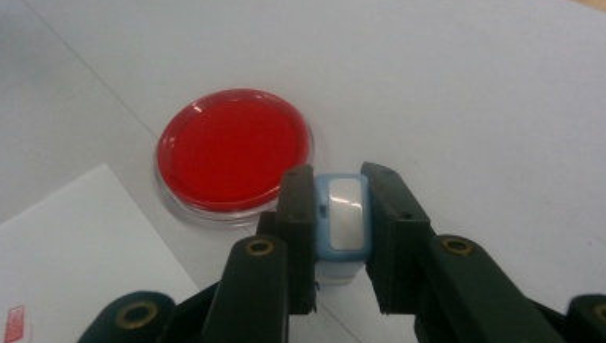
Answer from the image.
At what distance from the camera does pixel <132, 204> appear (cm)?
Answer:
Roughly 16.8 cm from the viewpoint.
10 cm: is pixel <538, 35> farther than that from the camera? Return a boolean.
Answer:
true
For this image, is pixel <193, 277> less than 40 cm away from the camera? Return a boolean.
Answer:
true
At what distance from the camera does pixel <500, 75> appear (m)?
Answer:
Looks like 0.213 m.
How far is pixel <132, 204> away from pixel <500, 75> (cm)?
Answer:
Looks like 22.6 cm.
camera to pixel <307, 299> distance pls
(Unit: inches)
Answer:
3.1 in.
